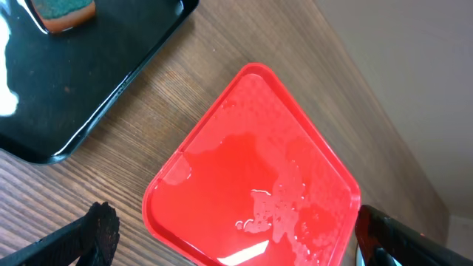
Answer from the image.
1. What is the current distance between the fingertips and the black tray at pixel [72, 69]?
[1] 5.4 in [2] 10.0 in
[2]
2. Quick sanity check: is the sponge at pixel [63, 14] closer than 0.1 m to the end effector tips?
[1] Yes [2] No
[2]
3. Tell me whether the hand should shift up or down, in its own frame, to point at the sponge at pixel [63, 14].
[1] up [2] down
[1]
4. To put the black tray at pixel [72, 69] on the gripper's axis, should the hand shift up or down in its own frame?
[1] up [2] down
[1]
